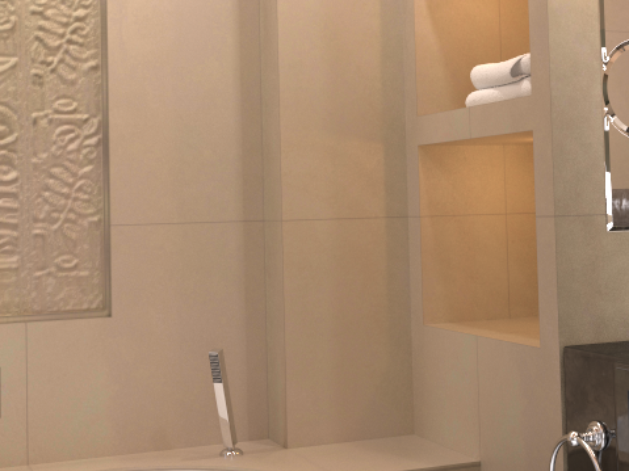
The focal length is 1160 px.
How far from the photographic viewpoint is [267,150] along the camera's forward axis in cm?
321

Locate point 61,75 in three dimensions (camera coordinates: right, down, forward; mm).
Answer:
(-666, -422, 3075)

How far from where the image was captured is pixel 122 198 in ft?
10.2

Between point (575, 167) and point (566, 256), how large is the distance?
0.20m

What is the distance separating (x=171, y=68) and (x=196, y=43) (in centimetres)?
10

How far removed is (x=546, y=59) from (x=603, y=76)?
0.15 metres

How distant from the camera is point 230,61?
321 cm

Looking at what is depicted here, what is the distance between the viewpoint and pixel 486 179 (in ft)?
10.6

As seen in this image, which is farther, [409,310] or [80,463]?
[409,310]

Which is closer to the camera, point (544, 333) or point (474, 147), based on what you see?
point (544, 333)

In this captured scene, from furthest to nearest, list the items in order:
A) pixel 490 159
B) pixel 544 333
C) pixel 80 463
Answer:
pixel 490 159 > pixel 80 463 > pixel 544 333

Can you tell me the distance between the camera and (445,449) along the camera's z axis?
3043 millimetres

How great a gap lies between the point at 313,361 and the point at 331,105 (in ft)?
2.26

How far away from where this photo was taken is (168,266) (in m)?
3.16

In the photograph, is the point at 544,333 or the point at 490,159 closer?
the point at 544,333

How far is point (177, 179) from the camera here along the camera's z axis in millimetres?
3164

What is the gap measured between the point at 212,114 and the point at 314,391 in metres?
0.80

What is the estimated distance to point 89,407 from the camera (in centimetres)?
310

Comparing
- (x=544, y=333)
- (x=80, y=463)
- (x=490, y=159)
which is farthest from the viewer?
(x=490, y=159)

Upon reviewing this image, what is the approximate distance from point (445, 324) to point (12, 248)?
115 cm

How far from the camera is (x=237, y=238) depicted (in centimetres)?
322

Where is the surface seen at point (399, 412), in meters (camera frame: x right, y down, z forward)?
(0.24, 0.48, 3.24)

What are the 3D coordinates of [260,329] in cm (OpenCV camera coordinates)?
(-15, 26, 325)
